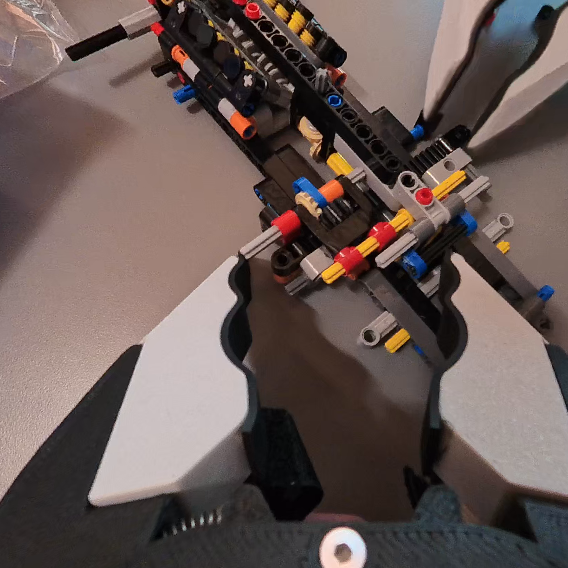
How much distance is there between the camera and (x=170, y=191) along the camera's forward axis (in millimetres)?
168

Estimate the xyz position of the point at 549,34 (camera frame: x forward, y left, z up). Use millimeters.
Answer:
(116, -91, 85)

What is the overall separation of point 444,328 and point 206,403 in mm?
66

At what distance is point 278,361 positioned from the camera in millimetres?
145

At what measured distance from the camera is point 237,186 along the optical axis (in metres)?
0.167

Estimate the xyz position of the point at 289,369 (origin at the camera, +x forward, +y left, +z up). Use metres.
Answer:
(0.144, -0.003, -0.033)

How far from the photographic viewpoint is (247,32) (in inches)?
6.00

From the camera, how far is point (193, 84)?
0.165 metres

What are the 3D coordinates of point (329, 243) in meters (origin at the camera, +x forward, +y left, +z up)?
(0.128, -0.017, 0.014)

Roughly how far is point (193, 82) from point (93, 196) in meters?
0.062

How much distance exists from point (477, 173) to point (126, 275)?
5.85 inches

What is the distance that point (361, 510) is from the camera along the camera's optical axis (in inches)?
5.07

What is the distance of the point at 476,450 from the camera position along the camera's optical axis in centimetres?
6.0

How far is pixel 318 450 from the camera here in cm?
13.6

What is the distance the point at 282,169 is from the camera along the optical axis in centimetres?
15.4

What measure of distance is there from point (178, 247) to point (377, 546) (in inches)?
5.29
